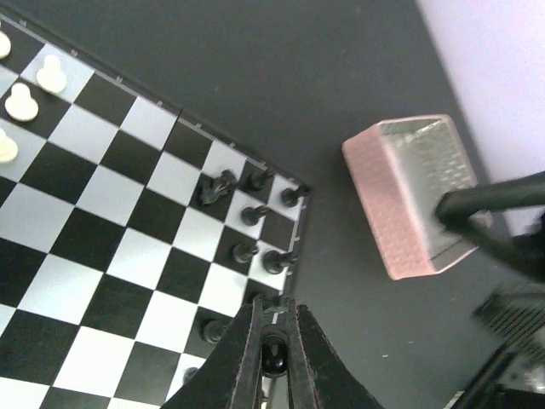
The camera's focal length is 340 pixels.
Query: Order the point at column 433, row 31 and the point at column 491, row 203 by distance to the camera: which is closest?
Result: point at column 491, row 203
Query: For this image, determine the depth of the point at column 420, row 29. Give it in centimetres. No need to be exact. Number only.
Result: 60
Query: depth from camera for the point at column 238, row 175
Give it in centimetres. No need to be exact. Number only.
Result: 28
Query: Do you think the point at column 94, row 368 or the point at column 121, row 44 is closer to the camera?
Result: point at column 94, row 368
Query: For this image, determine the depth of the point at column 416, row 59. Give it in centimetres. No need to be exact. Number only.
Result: 56
